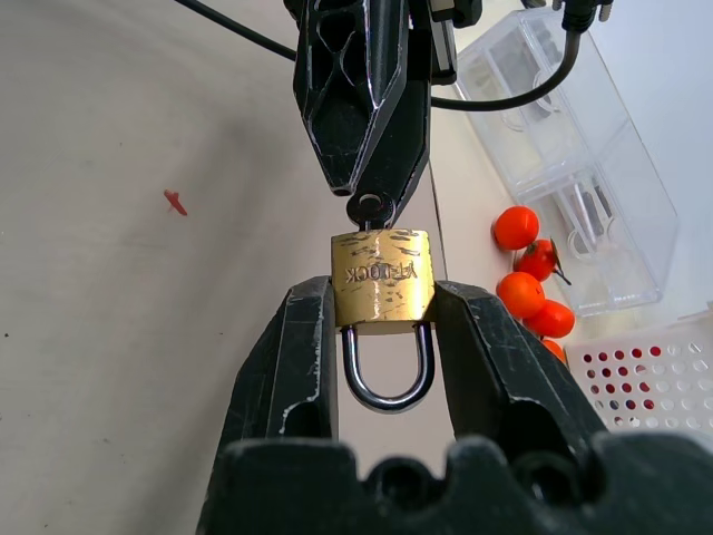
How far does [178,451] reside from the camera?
0.167m

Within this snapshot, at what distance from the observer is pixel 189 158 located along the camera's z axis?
0.214 m

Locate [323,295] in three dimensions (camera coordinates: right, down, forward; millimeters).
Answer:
(-6, 6, 91)

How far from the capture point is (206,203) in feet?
0.699

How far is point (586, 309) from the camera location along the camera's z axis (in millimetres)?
516

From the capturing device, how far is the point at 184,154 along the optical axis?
213mm

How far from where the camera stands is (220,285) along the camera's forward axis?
8.05 inches

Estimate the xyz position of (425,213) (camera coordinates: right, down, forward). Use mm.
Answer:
(63, -44, 374)

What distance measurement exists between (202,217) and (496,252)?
1.080 feet

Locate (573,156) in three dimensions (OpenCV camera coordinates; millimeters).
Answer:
(240, -117, 471)

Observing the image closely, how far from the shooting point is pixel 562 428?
6.0 centimetres

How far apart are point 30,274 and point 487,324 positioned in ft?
0.513

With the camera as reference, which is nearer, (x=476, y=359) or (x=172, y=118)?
(x=476, y=359)

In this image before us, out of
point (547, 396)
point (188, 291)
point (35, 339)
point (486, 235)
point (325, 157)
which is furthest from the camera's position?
point (486, 235)

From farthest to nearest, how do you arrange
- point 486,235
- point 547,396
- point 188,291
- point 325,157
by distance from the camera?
point 486,235 > point 188,291 > point 325,157 > point 547,396

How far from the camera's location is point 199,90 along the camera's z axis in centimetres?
22.9

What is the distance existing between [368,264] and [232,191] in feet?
0.473

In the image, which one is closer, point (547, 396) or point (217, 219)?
point (547, 396)

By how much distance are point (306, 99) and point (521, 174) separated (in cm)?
45.4

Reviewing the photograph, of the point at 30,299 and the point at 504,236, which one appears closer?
the point at 30,299

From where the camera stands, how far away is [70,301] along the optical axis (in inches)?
6.23

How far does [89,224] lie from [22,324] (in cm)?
4.6

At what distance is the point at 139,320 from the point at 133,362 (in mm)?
17
